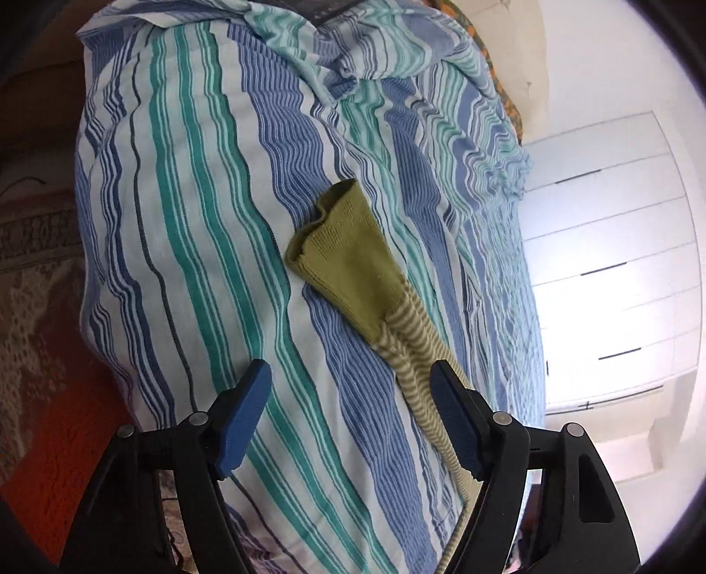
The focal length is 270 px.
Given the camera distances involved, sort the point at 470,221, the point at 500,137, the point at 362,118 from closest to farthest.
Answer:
the point at 362,118
the point at 470,221
the point at 500,137

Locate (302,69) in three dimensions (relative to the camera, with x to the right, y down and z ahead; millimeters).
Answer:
(-34, -161, 146)

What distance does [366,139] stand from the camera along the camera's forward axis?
21.5 centimetres

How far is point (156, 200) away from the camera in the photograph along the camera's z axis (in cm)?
9.0

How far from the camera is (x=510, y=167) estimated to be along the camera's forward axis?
2.386ft

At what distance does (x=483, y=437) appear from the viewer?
0.207 feet

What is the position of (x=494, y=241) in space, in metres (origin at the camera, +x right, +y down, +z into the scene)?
(0.348, -0.121, 0.581)

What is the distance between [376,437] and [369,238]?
0.109 m

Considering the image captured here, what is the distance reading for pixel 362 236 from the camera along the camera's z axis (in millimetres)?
142

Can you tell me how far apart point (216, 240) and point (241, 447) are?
3.16 inches

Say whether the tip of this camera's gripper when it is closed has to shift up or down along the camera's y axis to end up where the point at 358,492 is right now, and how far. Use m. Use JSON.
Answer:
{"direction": "down", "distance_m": 0.071}

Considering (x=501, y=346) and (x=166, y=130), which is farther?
(x=501, y=346)

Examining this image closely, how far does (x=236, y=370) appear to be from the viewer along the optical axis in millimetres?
97

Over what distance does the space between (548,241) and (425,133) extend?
2.015 metres

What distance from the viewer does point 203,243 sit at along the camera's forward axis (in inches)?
3.93

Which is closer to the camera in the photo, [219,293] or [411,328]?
[219,293]

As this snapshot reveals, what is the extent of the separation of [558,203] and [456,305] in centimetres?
209.0

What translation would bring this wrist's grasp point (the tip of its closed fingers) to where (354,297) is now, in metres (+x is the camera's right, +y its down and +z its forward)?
(0.003, -0.032, 0.013)

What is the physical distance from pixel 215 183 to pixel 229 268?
40 mm

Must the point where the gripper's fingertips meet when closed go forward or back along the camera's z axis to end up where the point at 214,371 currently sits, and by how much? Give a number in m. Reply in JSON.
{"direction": "back", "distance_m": 0.037}

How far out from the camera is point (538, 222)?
1705mm

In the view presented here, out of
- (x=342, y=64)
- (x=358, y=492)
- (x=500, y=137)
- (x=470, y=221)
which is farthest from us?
(x=500, y=137)

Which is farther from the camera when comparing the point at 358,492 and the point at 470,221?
the point at 470,221

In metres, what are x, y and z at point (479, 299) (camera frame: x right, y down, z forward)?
(0.183, 0.011, 0.352)

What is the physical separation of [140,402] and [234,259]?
0.239ft

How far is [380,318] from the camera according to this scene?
0.520ft

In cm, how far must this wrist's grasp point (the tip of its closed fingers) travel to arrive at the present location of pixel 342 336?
1.5
